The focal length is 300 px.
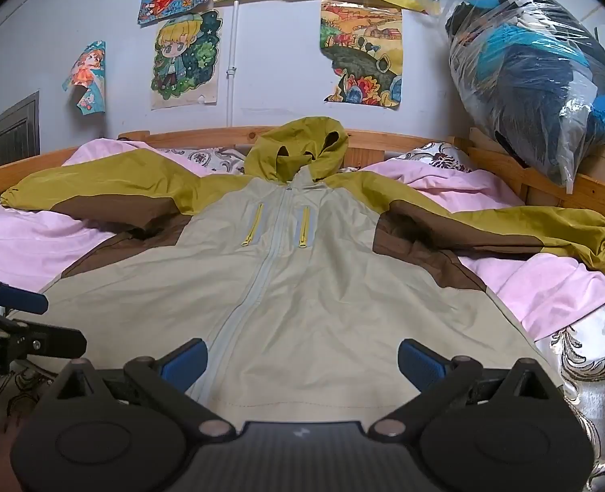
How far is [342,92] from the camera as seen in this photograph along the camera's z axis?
2.700 feet

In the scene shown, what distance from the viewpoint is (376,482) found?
38 mm

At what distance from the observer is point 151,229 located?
514 mm

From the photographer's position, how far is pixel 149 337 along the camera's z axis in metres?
0.24

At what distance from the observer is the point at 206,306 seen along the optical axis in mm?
304

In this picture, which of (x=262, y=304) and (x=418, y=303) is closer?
(x=418, y=303)

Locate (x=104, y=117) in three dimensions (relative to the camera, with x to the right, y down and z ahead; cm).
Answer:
(-75.7, -51.4, 89.1)

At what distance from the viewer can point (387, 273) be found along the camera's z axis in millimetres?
331

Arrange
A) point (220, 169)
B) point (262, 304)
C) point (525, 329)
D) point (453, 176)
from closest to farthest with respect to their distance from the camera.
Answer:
point (525, 329), point (262, 304), point (453, 176), point (220, 169)

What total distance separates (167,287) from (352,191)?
1.470ft

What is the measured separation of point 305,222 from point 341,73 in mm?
559

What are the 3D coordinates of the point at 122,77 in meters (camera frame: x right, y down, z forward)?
(-0.661, -0.643, 0.831)

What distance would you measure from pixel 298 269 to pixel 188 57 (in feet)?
2.84

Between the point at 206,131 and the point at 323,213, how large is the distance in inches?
20.48

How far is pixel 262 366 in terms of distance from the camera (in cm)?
22.4

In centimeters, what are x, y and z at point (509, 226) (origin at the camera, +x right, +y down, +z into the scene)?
(33.2, -3.8, 40.0)

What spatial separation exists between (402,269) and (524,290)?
5.92 inches

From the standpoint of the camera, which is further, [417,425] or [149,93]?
[149,93]

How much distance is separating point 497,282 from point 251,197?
507mm

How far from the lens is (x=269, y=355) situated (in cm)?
23.8

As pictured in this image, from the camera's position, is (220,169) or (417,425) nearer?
(417,425)

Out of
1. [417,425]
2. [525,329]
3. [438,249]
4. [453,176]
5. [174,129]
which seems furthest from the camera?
[174,129]

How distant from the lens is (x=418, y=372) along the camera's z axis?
0.329ft
